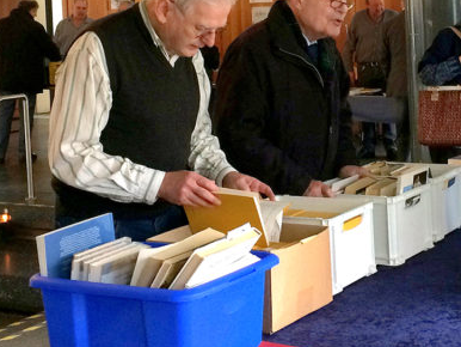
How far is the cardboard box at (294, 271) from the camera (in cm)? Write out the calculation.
Edge pixels: (285, 222), (281, 329)
True size: about 24.6 cm
Size in pixels = sqrt((285 - 281)^2 + (329 - 222)^2) = 107 px
Focal length: about 870 px
Depth = focal length * true size / size in pixels = 870 * 24.6 / 107 = 200.0 cm
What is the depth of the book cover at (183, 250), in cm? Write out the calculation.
Edge pixels: (130, 284), (212, 229)
True size: about 19.4 cm
Size in pixels = sqrt((212 - 130)^2 + (284 - 229)^2) = 99 px
Depth = focal length * true size / size in pixels = 870 * 19.4 / 99 = 170.5 cm
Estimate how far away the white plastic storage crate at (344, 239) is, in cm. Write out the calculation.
Edge pixels: (283, 221), (373, 221)
True size: about 23.6 cm
Size in pixels = 373 - 283 = 90 px
Depth = focal length * true size / size in pixels = 870 * 23.6 / 90 = 228.1 cm
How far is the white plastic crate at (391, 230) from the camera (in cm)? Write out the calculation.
Edge pixels: (336, 197), (431, 197)
True size: about 26.6 cm
Size in pixels = 431 - 336 = 95 px
Depth = focal length * true size / size in pixels = 870 * 26.6 / 95 = 243.6 cm
